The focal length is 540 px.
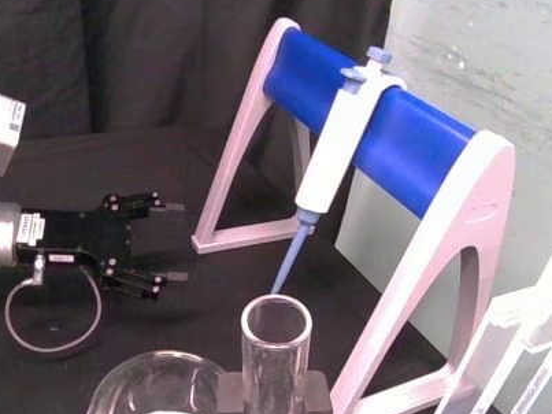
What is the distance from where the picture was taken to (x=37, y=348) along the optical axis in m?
0.457

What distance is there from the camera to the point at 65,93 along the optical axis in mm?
809

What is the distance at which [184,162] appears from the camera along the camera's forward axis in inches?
33.13

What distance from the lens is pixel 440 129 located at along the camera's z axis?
1.277 ft

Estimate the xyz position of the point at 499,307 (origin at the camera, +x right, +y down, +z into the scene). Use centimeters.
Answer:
(14.3, 6.5, 35.8)

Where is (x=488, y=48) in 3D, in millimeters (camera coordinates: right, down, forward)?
(304, -228, 808)

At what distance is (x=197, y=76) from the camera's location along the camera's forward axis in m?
0.901

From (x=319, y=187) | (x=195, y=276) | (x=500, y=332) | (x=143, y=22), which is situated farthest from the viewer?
(x=143, y=22)

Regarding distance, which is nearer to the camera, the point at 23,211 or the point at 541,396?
the point at 23,211

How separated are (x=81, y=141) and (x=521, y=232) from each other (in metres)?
0.679

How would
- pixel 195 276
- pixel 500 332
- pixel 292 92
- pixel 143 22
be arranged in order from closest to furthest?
pixel 500 332 → pixel 292 92 → pixel 195 276 → pixel 143 22

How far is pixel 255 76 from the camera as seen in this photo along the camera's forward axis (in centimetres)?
57.4

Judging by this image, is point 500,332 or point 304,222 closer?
point 500,332

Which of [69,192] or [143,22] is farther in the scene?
[143,22]

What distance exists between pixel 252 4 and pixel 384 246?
0.517 m

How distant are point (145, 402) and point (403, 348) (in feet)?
0.995

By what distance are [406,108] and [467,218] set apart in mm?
97

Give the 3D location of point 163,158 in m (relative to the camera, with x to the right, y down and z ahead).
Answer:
(-0.177, -0.077, 0.840)

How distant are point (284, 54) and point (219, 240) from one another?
0.241 meters

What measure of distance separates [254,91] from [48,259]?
27.1 centimetres

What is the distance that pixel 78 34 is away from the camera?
770 mm

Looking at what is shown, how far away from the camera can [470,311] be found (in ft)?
1.499

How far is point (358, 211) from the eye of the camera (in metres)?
1.128
